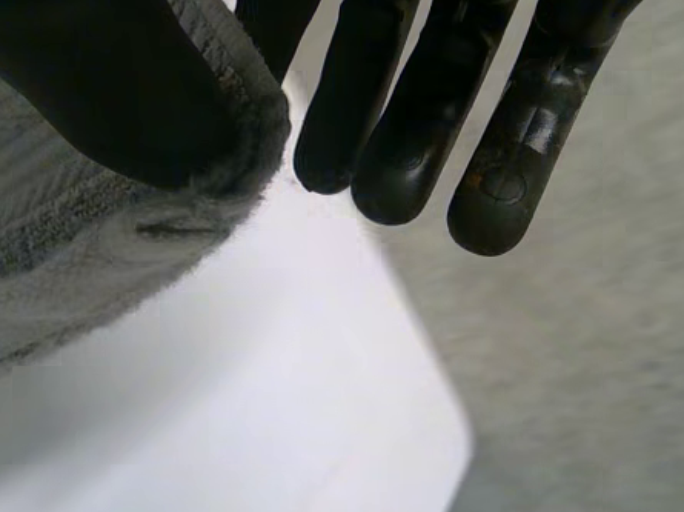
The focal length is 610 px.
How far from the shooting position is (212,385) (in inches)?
16.99

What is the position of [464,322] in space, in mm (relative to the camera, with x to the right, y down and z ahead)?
(139, 75, 703)

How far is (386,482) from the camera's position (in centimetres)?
55.5

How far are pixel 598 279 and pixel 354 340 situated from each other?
10.04 inches

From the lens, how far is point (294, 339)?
52.9cm

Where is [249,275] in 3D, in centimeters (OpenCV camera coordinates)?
(-8.0, 1.7, 51.9)

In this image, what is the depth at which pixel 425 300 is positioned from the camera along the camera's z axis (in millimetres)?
716

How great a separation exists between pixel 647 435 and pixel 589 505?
4.40 inches

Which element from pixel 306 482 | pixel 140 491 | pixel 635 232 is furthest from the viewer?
pixel 635 232

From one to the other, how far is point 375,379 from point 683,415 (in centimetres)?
31.1

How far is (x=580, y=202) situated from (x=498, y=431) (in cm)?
28.3

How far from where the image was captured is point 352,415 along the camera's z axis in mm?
549

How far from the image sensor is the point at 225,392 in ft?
1.438

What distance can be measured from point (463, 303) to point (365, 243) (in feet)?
0.426

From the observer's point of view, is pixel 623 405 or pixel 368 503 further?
pixel 623 405

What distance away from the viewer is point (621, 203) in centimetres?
60.0

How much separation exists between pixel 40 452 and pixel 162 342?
112mm

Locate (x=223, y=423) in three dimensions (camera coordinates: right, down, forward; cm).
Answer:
(-8.4, 11.8, 42.6)

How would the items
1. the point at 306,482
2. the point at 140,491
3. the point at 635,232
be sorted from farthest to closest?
1. the point at 635,232
2. the point at 306,482
3. the point at 140,491

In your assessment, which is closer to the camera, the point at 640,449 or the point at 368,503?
the point at 368,503

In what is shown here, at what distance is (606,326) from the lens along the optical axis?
639mm

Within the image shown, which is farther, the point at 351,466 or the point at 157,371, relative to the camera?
the point at 351,466

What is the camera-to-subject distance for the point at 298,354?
0.525 m
